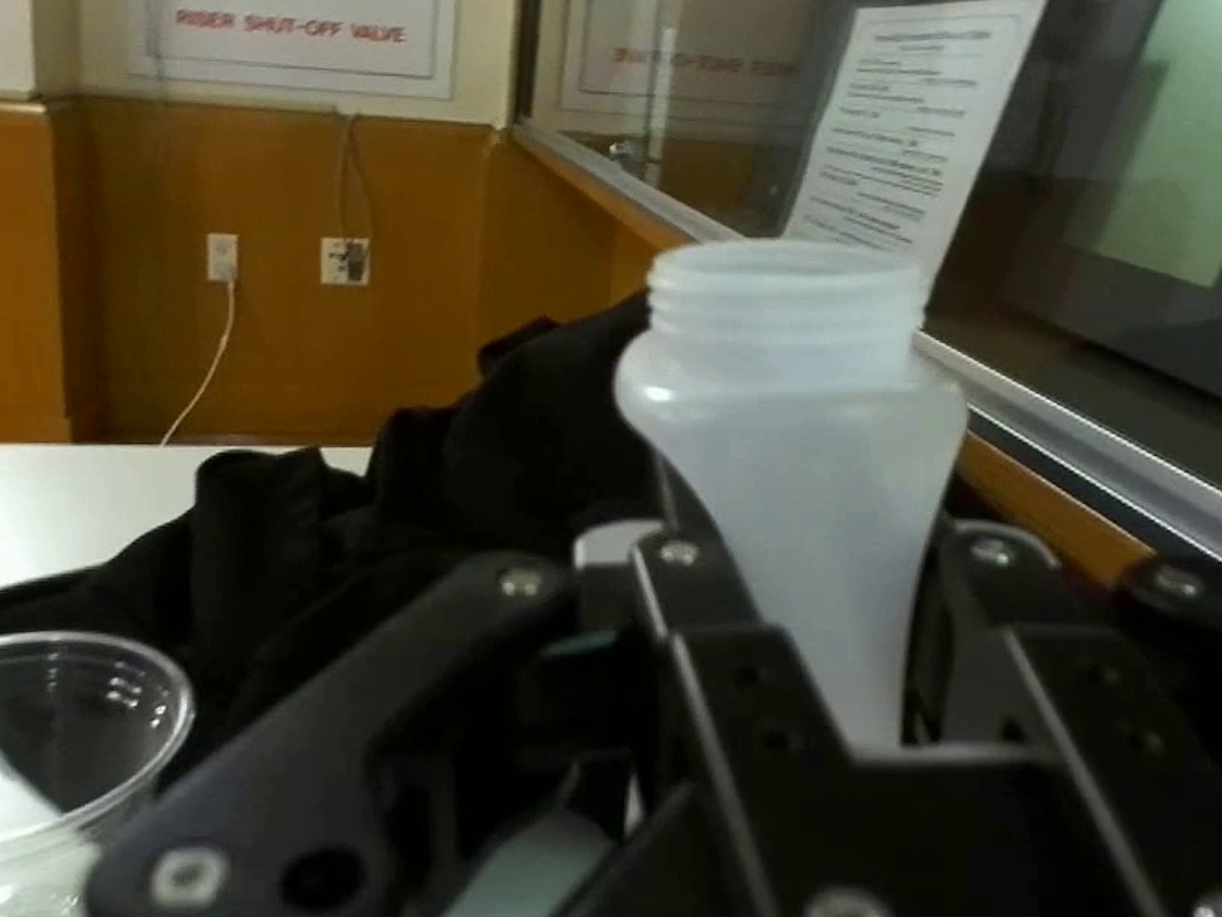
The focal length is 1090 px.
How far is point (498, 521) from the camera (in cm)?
45.1
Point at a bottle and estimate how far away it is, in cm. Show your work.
Pixel: (817, 485)
Edge pixels: (656, 454), (938, 513)
Size in the image = √((938 - 656)² + (513 - 454)²) = 288 px
Physical size ≈ 4.0 cm
Distance from the camera = focal length · physical size / size in the image = 1090 · 4.0 / 288 = 15.1 cm
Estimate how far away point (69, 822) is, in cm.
26.3
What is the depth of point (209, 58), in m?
2.85
